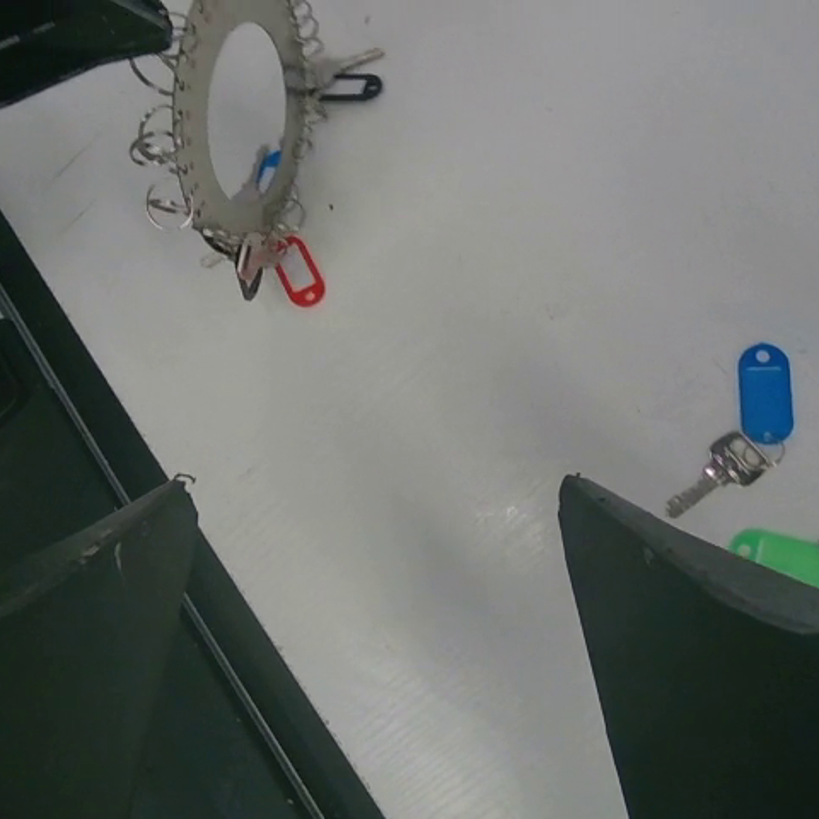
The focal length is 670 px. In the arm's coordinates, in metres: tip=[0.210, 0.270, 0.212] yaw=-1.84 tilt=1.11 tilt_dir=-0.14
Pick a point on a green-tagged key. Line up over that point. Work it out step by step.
Green-tagged key: pixel (799, 558)
Going straight down, the gripper lands at: (486, 533)
Error right in the picture ≈ 0.140 m
Error up in the picture ≈ -0.014 m
Picture right, in the arm's axes = (cos(yaw), sin(yaw)) = (cos(-1.84), sin(-1.84)) = (-0.266, -0.964)
Picture up, in the arm's axes = (-sin(yaw), cos(yaw)) = (0.964, -0.266)
Move = error right × picture right + error up × picture up = 0.140 × (-0.266, -0.964) + (-0.014) × (0.964, -0.266) = (-0.051, -0.131) m
Target = tip + move = (0.210, 0.270) + (-0.051, -0.131) = (0.159, 0.139) m
Length of the move = √((-0.051)² + (-0.131)²) = 0.141 m
Lined up to begin with (within 0.02 m)? 0.141 ≥ 0.02, so no
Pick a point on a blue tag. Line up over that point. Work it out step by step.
Blue tag: pixel (765, 365)
Going straight down, the gripper lands at: (486, 533)
Error right in the picture ≈ 0.136 m
Error up in the picture ≈ 0.076 m
Picture right, in the arm's axes = (cos(yaw), sin(yaw)) = (cos(-1.84), sin(-1.84)) = (-0.266, -0.964)
Picture up, in the arm's axes = (-sin(yaw), cos(yaw)) = (0.964, -0.266)
Move = error right × picture right + error up × picture up = 0.136 × (-0.266, -0.964) + 0.076 × (0.964, -0.266) = (0.037, -0.151) m
Target = tip + move = (0.210, 0.270) + (0.037, -0.151) = (0.247, 0.119) m
Length of the move = √(0.037² + (-0.151)²) = 0.155 m
Lined up to begin with (within 0.02 m)? 0.155 ≥ 0.02, so no
